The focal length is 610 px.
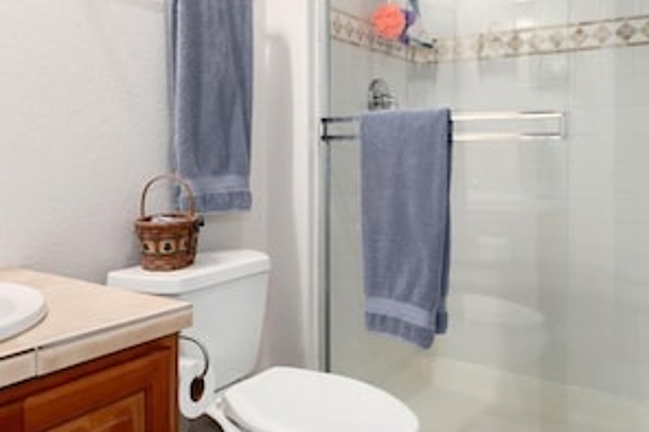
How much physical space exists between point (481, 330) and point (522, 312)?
0.17 meters

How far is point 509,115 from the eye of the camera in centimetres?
190

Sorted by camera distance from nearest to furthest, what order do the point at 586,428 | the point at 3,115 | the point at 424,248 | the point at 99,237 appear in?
the point at 3,115, the point at 99,237, the point at 424,248, the point at 586,428

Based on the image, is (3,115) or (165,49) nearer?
(3,115)

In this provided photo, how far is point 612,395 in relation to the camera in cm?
230

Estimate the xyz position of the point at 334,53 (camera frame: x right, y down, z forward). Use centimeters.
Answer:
(3, -57, 207)

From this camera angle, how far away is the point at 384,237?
6.28ft

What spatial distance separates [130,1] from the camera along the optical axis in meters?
1.54

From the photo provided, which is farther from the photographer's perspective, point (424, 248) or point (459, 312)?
point (459, 312)

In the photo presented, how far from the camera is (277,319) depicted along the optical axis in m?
2.11

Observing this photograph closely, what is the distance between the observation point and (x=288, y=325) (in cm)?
211

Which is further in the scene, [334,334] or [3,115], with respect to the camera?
[334,334]

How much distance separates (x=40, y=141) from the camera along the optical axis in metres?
1.37

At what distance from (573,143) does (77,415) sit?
192 cm

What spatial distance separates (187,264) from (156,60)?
0.58 m

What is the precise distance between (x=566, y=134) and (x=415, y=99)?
54 centimetres

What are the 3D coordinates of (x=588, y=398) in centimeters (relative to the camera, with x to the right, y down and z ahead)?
(93, 63, 229)

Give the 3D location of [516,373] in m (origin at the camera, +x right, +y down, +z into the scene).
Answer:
(0.69, 0.57, 2.34)

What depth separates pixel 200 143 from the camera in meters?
1.68

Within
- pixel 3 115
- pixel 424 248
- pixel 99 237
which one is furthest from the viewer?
pixel 424 248

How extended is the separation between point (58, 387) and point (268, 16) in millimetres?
1529

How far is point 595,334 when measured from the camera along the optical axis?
232 cm

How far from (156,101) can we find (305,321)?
91cm
